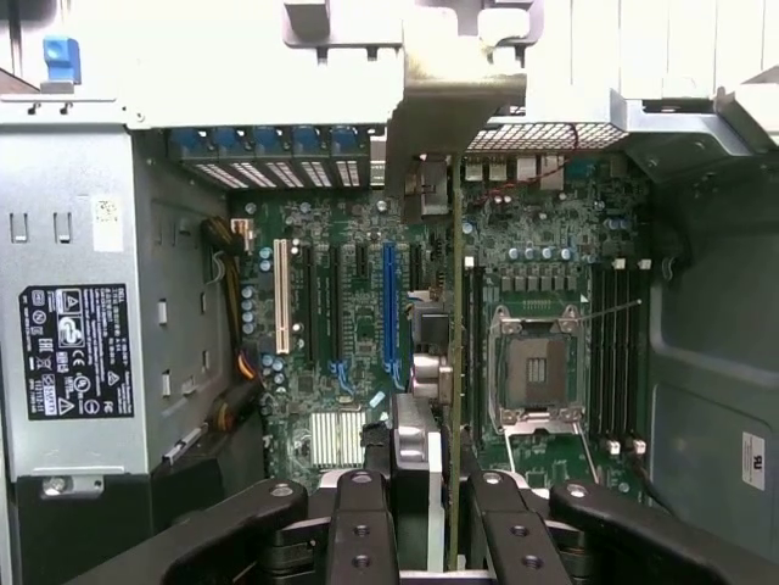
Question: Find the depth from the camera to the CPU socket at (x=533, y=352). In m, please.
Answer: The CPU socket at (x=533, y=352) has a depth from the camera of 0.377 m.

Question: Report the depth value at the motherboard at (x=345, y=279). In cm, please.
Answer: The camera is separated from the motherboard at (x=345, y=279) by 37.1 cm.

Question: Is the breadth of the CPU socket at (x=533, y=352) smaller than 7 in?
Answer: Yep

